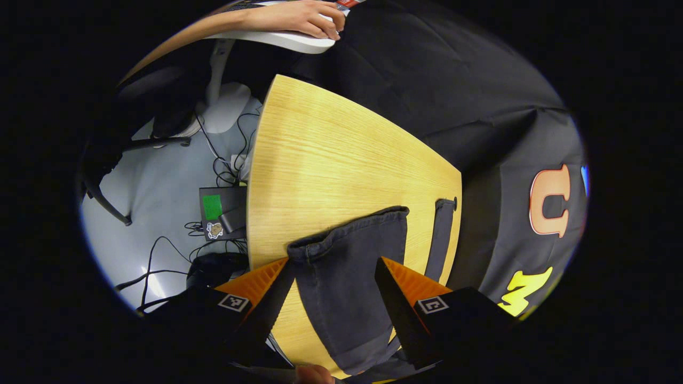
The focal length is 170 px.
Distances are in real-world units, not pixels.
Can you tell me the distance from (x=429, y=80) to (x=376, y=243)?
0.70 metres

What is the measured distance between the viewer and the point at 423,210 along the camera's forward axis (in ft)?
1.05

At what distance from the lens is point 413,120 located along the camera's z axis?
65.2 centimetres

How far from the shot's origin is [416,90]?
0.52 metres

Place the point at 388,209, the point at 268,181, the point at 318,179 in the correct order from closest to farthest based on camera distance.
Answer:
the point at 268,181 < the point at 318,179 < the point at 388,209

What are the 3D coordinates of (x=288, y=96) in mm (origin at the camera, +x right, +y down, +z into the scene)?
(-51, -111, 139)

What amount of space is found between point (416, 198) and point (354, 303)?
23.1 centimetres

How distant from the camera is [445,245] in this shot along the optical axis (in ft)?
1.45

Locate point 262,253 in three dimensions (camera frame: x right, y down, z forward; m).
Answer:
(-0.065, 0.056, 0.125)

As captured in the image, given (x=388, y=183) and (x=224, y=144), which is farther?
(x=224, y=144)

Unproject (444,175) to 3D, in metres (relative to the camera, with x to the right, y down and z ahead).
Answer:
(0.303, -0.062, 0.425)

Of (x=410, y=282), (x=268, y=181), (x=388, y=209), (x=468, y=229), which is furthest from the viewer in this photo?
(x=468, y=229)

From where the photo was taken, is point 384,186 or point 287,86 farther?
point 384,186

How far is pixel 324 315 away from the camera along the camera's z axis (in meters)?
0.15

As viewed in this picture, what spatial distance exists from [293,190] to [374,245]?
132mm

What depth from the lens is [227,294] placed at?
0.06 metres

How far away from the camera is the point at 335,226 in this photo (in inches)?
7.02

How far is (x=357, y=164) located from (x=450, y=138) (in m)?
0.70

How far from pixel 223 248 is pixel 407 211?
0.71 meters

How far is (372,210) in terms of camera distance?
0.22 meters

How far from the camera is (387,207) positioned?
23.4 cm

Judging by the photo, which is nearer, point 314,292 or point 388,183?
point 314,292

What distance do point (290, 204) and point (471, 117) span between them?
78.3 centimetres
